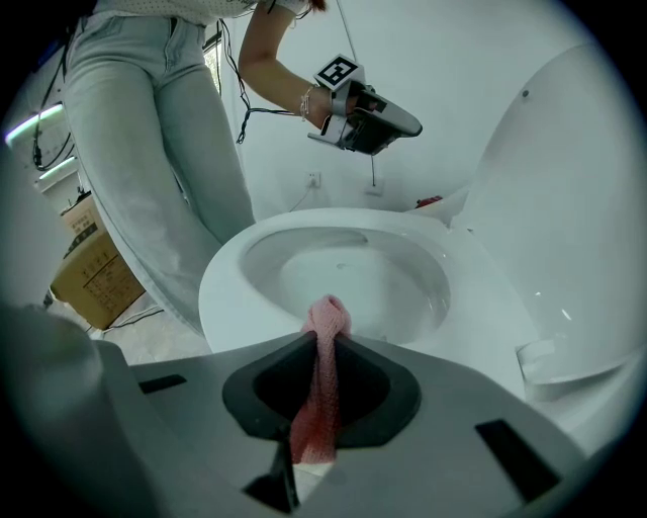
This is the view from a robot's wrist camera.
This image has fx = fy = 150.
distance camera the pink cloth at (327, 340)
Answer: 9.8 cm.
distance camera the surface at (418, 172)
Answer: 63.3 cm.
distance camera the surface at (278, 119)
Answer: 67.8 cm.
